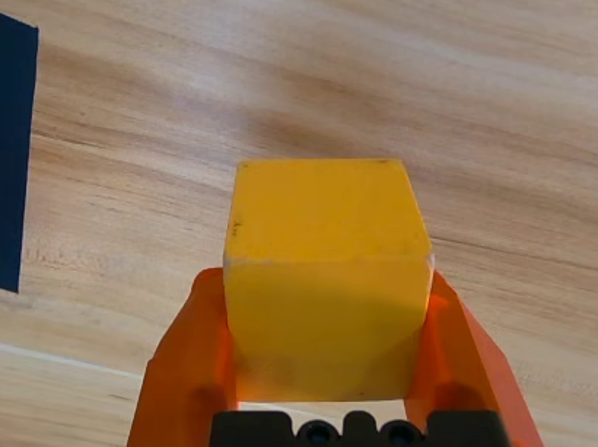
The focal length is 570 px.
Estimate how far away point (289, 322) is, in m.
0.12
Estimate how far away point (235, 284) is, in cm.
11.0
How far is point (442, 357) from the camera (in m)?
0.11
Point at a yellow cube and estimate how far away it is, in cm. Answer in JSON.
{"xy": [328, 258], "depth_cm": 10.8}
